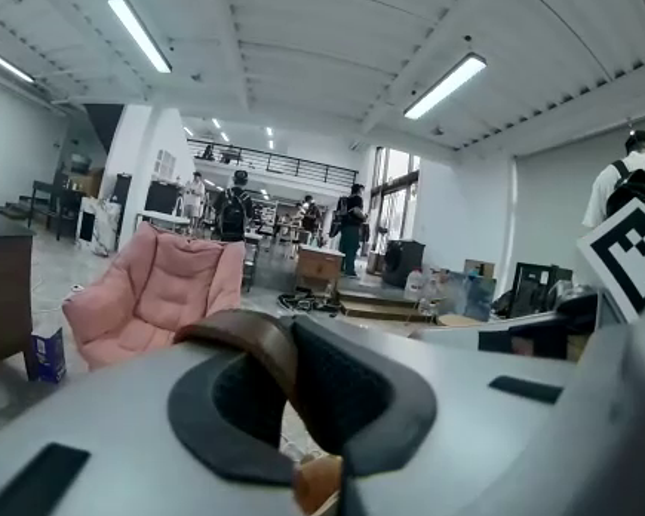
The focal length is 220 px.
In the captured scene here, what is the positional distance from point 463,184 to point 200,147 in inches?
210.70

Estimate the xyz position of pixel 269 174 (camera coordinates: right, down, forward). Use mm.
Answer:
(-1199, -1895, 4722)

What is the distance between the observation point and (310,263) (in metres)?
3.099

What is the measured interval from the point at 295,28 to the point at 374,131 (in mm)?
2087

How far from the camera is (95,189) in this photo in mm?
2486

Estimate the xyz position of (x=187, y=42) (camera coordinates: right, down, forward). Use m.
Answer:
(-1.449, -2.353, 1.463)

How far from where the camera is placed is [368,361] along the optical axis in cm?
7.8

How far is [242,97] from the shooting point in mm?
2430

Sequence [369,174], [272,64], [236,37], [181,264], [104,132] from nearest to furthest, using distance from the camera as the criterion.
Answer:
[181,264]
[236,37]
[272,64]
[104,132]
[369,174]

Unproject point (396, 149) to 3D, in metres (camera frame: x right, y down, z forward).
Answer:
(1.285, -1.759, 3.396)

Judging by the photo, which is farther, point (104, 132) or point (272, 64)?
point (104, 132)

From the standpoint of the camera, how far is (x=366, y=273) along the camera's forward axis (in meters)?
4.886

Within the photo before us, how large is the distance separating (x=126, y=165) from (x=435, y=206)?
5762 millimetres

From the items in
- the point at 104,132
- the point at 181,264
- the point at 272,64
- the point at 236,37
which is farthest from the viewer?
the point at 104,132

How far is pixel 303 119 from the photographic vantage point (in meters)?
2.965

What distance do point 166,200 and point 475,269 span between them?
15.804ft

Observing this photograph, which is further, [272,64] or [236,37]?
[272,64]

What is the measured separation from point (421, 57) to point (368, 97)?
99.6 cm

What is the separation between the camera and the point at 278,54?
1.754 metres

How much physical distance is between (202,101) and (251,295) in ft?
10.078

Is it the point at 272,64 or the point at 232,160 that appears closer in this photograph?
the point at 272,64

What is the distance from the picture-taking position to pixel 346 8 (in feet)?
3.697

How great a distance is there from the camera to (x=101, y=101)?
2.182 metres
